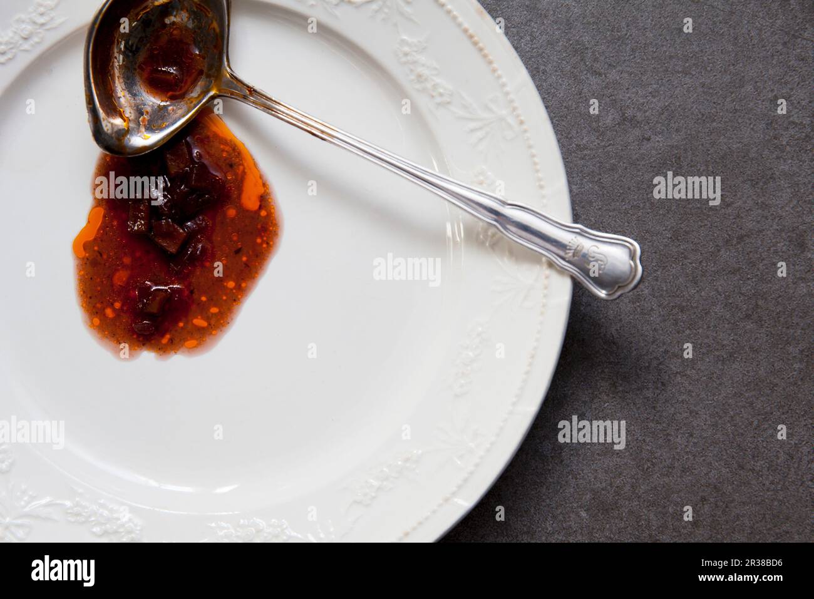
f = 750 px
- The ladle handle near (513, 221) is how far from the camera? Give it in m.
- Seen from the camera, the ladle handle near (513, 221) lies at a depth of 0.264 m.
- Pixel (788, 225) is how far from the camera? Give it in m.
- Seen from the camera, pixel (788, 225) lies at a depth of 0.295 m.
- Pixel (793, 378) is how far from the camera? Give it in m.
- Seen from the camera, pixel (793, 378) lies at a depth of 0.295 m.
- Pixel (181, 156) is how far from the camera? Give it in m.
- Seen from the camera, pixel (181, 156) lies at a depth of 0.280 m.
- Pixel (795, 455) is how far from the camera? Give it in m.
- Seen from the camera, pixel (795, 455) lies at a depth of 0.294 m.
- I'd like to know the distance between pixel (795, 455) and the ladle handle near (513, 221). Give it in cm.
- A straight line from pixel (795, 455) to the ladle handle near (513, 221) would be 14.9 cm long.
